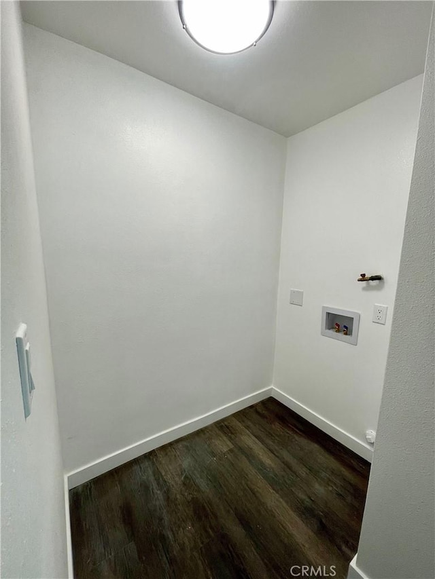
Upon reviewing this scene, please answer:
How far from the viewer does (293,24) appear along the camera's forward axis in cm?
105

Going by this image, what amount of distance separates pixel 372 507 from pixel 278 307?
1.47 metres

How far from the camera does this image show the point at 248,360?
2094 millimetres

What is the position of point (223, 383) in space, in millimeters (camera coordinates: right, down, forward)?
(50, 810, 1967)

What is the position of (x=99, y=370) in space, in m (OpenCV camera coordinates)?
(-0.72, 0.49, 1.40)

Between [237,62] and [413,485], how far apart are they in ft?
6.63

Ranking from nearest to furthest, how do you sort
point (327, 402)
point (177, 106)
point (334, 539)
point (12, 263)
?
point (12, 263)
point (334, 539)
point (177, 106)
point (327, 402)

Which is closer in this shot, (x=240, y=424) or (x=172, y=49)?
(x=172, y=49)

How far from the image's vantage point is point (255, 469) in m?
1.54

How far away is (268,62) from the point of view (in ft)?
4.07

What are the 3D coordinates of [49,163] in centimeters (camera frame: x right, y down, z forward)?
(-84, -63, 115)

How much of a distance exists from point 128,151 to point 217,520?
6.96 feet

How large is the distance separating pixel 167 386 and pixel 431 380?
1476 millimetres

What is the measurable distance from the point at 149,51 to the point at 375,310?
201 cm

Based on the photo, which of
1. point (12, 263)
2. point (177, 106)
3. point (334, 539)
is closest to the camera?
point (12, 263)

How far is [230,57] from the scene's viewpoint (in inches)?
47.4

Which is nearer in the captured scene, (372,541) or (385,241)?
(372,541)

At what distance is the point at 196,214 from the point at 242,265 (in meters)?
0.57

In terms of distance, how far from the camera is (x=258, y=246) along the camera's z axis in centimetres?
199

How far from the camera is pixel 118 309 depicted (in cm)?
142

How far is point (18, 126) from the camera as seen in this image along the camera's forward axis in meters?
0.65

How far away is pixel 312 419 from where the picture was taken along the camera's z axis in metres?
1.95

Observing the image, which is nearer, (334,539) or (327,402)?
(334,539)
